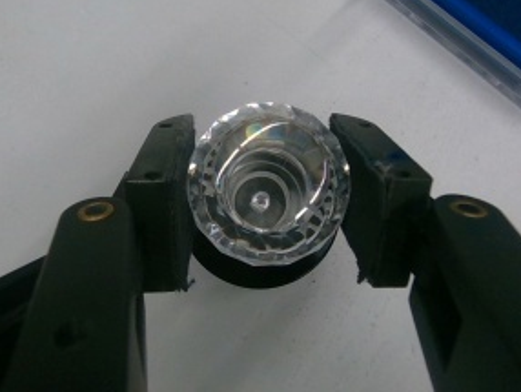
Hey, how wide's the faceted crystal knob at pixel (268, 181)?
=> 0.036 meters.
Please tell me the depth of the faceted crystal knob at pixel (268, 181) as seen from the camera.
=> 0.090 meters.
